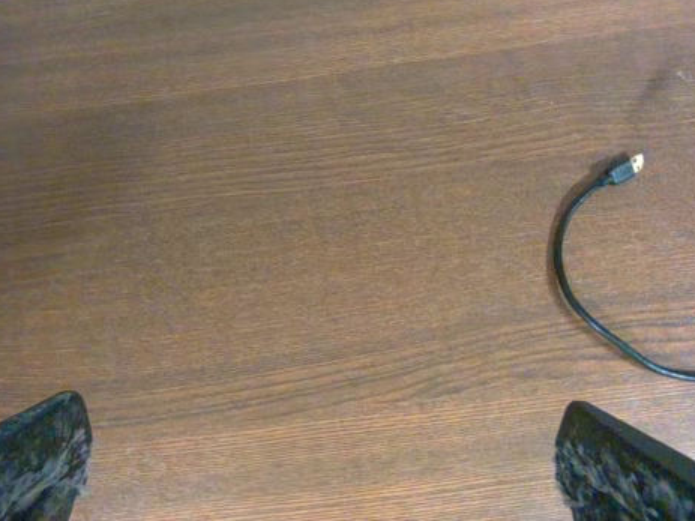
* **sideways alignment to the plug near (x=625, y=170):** Right 9 inches.
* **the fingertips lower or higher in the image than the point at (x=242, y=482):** Higher.
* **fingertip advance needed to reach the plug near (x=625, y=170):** 11 inches.
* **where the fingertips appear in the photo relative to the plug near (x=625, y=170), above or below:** Below.
